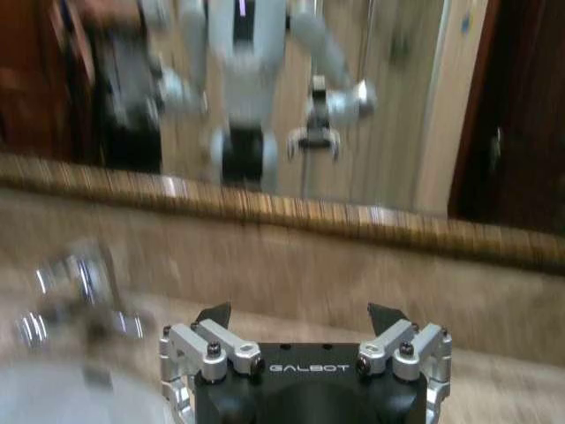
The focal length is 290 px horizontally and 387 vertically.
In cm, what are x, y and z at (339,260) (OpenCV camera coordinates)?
(9.7, 5.6, 51.7)

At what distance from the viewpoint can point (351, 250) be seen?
51.2 cm

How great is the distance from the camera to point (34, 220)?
469mm

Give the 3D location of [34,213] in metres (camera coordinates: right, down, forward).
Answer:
(-0.412, -0.007, 0.468)

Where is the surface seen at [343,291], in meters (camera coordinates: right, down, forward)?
(0.107, 0.100, 0.529)

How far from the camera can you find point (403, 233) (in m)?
0.499

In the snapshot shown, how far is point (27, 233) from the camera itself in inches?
18.73

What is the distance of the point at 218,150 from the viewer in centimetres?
107.1

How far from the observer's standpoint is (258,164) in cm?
106.4

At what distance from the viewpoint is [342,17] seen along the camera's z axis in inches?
88.05

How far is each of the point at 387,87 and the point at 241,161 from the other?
5.014ft

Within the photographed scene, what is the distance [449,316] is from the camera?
1.766ft

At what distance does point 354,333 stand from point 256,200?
0.857 feet

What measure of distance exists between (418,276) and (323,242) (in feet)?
0.602

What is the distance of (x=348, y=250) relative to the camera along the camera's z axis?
512 millimetres
